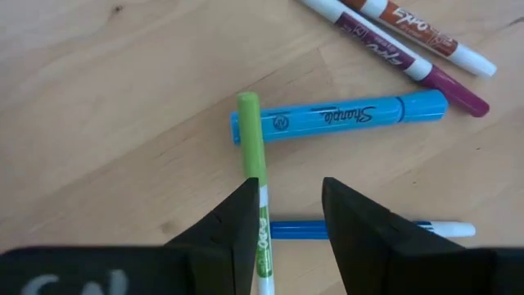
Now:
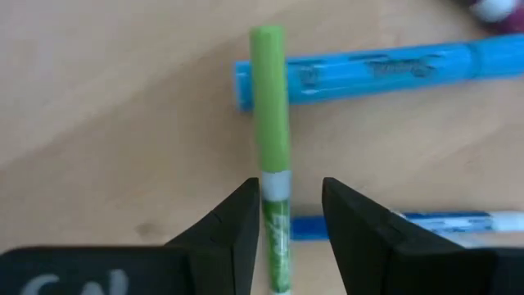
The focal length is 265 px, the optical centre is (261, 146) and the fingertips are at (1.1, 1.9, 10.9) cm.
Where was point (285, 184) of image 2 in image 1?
[266, 195]
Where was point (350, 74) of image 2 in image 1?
[310, 120]
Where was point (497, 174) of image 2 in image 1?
[437, 191]
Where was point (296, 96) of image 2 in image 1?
[272, 135]
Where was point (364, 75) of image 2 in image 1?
[321, 121]
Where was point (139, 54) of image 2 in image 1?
[167, 106]
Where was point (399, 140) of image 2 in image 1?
[355, 165]
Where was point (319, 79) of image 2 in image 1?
[289, 124]
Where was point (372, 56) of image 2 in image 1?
[326, 108]
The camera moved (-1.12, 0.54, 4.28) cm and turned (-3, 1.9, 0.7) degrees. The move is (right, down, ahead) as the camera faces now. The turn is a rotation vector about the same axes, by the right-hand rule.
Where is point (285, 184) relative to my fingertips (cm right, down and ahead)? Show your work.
Match in image 1: (266, 195)
Lens distortion: small
Without the rotation = (266, 195) rotated by (3, -1.9, -0.7) degrees = (258, 181)
Disparity in x = 258 - 285 = -27 px
Pixels from centre = 258 - 261 = -3 px
Depth = (focal length * move right - pixels from centre * move ahead) / disparity = (265 * (-1.12) - (-3) * 4.28) / (-27) = (-296.8 - (-12.84)) / (-27) = -283.96 / (-27) = 10.5 cm
Right of the camera = (x - centre x) * depth / focal length = (285 - 261) * 10.5 / 265 = 1.0 cm
Down from the camera = (y - centre y) * depth / focal length = (184 - 146) * 10.5 / 265 = 1.5 cm
From the fingertips = (right, down, depth) - fingertips = (1.0, 1.5, 10.5) - (1.1, 1.9, 10.9) = (-0.1, -0.4, -0.4) cm
Between the fingers? yes
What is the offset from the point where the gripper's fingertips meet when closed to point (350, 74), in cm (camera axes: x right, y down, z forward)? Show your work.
Match in image 1: (310, 120)
Lens distortion: small
Without the rotation = (310, 120) rotated by (3, -1.9, -0.7) degrees = (301, 106)
Disparity in x = 301 - 350 = -49 px
Pixels from centre = 301 - 261 = 40 px
Depth = (focal length * move right - pixels from centre * move ahead) / disparity = (265 * (-1.12) - 40 * 4.28) / (-49) = (-296.8 - 171.2) / (-49) = -468 / (-49) = 9.6 cm
Right of the camera = (x - centre x) * depth / focal length = (350 - 261) * 9.6 / 265 = 3.2 cm
Down from the camera = (y - centre y) * depth / focal length = (74 - 146) * 9.6 / 265 = -2.6 cm
From the fingertips = (right, down, depth) - fingertips = (3.2, -2.6, 9.6) - (1.1, 1.9, 10.9) = (2.1, -4.5, -1.3) cm
Between the fingers? no
